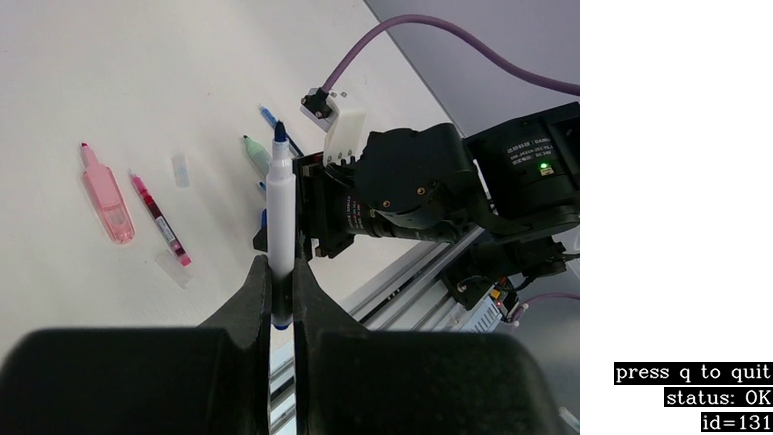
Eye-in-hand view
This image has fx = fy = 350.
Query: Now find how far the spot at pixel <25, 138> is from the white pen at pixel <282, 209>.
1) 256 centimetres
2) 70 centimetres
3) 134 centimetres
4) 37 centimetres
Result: 4
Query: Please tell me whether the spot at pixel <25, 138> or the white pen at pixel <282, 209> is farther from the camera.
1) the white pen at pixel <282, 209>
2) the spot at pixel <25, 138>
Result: 2
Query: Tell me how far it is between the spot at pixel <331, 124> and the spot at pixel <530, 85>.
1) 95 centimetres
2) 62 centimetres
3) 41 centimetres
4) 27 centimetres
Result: 2
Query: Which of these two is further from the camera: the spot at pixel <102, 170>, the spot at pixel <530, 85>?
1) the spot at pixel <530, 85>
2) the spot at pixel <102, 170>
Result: 1
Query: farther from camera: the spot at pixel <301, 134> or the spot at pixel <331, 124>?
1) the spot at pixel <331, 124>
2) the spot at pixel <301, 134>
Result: 2
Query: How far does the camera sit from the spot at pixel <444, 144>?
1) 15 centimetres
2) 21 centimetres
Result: 2
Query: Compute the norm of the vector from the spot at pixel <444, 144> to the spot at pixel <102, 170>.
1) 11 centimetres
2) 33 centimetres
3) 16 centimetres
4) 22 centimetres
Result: 2
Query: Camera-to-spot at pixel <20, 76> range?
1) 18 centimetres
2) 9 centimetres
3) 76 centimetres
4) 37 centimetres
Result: 4
